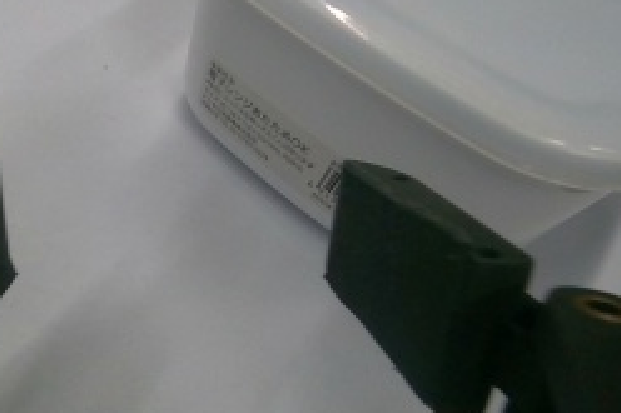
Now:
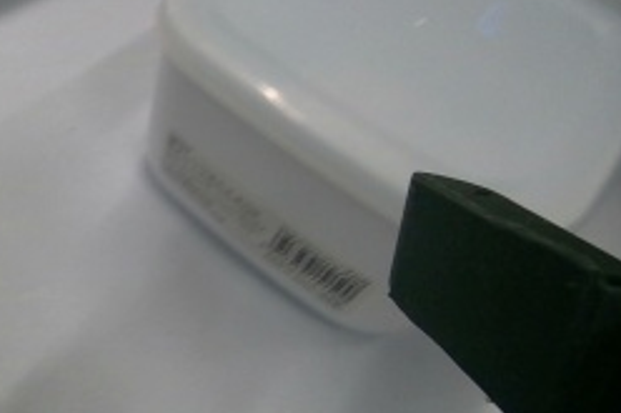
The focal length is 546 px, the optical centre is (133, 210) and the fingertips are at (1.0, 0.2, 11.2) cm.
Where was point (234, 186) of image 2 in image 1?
[281, 119]
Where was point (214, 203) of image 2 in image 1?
[258, 140]
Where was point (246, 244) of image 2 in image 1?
[291, 183]
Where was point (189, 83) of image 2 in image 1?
[241, 4]
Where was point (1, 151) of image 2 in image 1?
[31, 90]
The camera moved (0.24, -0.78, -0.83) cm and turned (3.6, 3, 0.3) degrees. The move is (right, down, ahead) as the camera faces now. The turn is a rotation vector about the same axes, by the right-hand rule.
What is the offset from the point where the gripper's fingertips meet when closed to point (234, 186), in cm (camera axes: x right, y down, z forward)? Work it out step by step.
Same point in image 1: (281, 119)
Lens distortion: small
Corrected for the turn = (281, 119) rotated by (-3.6, -3, -0.3) degrees = (249, 154)
Shift in y = 154 − 186 = -32 px
Pixels from centre = 154 − 210 = -56 px
Depth = (focal length × move down − pixels from centre × move ahead) ÷ shift = (546 × (-0.78) − (-56) × (-0.83)) ÷ (-32) = (-425.88 − 46.48) ÷ (-32) = -472.36 ÷ (-32) = 14.8 cm
Right of the camera = (x − centre x) × depth ÷ focal length = (234 − 133) × 14.8 ÷ 546 = 2.7 cm
Down from the camera = (y − centre y) × depth ÷ focal length = (186 − 210) × 14.8 ÷ 546 = -0.7 cm
From the fingertips = (right, down, depth) − fingertips = (2.7, -0.7, 14.8) − (1.0, 0.2, 11.2) = (1.7, -0.9, 3.6) cm
Between the fingers? no
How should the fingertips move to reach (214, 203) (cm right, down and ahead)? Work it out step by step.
Same point in image 1: (258, 140)
Lens distortion: small
Corrected for the turn = (258, 140) rotated by (-3.6, -3, -0.3) degrees = (227, 175)
Shift in y = 175 − 203 = -28 px
Pixels from centre = 175 − 210 = -35 px
Depth = (focal length × move down − pixels from centre × move ahead) ÷ shift = (546 × (-0.78) − (-35) × (-0.83)) ÷ (-28) = (-425.88 − 29.05) ÷ (-28) = -454.93 ÷ (-28) = 16.2 cm
Right of the camera = (x − centre x) × depth ÷ focal length = (214 − 133) × 16.2 ÷ 546 = 2.4 cm
Down from the camera = (y − centre y) × depth ÷ focal length = (203 − 210) × 16.2 ÷ 546 = -0.2 cm
From the fingertips = (right, down, depth) − fingertips = (2.4, -0.2, 16.2) − (1.0, 0.2, 11.2) = (1.4, -0.4, 5.0) cm
Between the fingers? no
